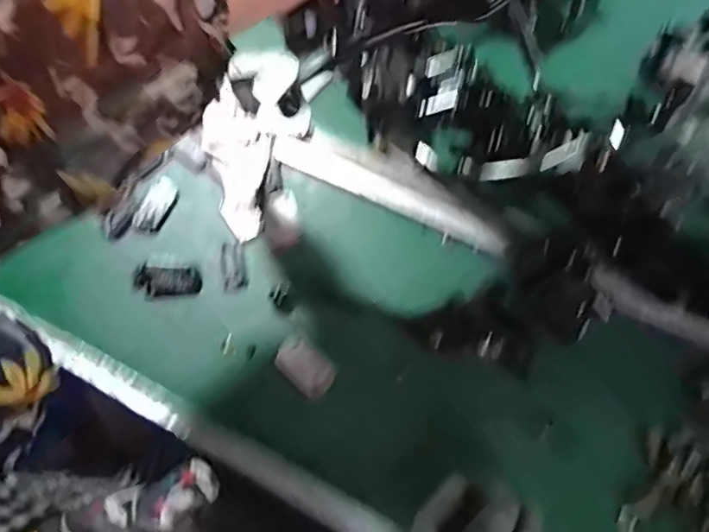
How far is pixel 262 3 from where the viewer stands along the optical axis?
0.934ft

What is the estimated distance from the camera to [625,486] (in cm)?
38.1

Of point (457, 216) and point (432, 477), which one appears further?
point (457, 216)

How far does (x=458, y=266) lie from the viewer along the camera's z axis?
17.71 inches

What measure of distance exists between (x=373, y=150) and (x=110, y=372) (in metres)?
0.32

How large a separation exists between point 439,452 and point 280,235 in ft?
0.77

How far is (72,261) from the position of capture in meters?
0.48

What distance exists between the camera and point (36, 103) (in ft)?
0.84

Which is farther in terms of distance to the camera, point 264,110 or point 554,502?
point 264,110

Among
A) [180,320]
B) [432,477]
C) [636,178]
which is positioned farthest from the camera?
[180,320]

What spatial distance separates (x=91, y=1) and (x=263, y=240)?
0.863 ft

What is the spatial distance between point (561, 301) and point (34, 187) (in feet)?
1.20

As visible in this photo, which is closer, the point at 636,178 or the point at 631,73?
the point at 636,178

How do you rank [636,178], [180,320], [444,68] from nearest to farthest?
1. [636,178]
2. [180,320]
3. [444,68]

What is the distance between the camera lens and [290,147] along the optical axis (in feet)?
1.64

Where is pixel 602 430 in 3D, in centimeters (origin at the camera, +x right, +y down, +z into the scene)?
(19.8, 13.2, 40.4)

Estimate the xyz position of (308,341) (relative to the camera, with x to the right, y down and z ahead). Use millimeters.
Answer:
(-39, 64, 428)

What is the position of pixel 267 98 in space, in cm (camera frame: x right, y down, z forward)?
(-9.1, -17.6, 52.8)

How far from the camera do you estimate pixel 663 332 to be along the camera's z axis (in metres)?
0.42

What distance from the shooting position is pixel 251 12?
28.5 cm

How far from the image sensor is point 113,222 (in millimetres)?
484

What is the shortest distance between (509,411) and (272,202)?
28.2 cm

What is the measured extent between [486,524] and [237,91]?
1.485 ft
